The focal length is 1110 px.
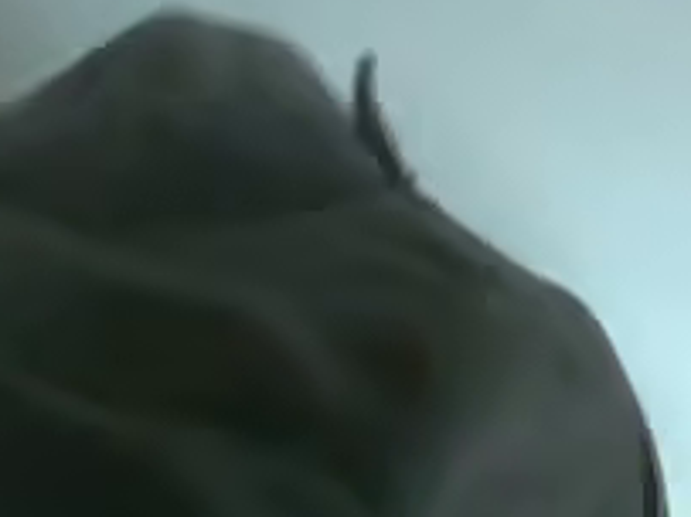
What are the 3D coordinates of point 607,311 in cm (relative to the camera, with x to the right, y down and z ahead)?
(10.9, 2.1, 46.4)

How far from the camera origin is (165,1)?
329 mm

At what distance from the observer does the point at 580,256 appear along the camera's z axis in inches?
17.15

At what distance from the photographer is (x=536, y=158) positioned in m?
0.392

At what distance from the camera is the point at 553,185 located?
403 millimetres

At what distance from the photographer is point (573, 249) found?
0.432 meters

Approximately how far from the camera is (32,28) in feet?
1.092

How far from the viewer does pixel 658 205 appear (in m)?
0.416

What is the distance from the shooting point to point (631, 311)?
0.466m

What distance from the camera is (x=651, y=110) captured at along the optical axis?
0.378 metres
